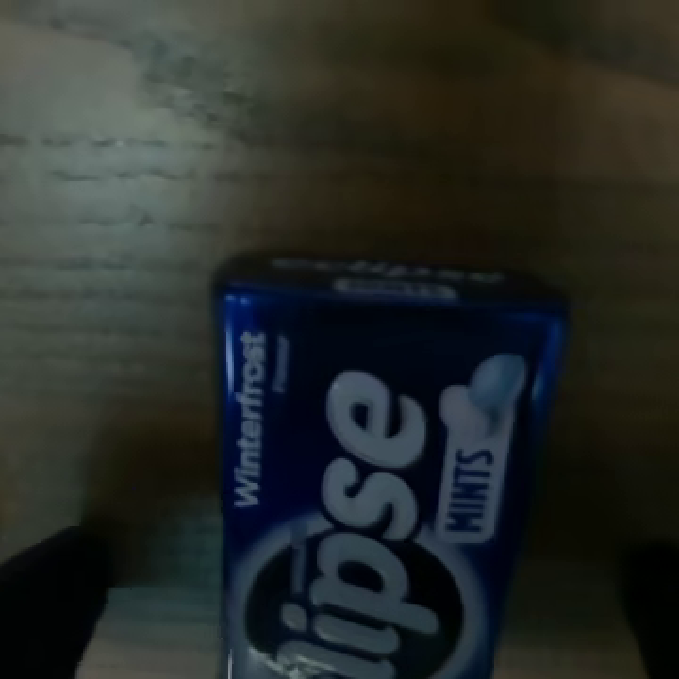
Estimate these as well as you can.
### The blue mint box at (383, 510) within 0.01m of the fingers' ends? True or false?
false

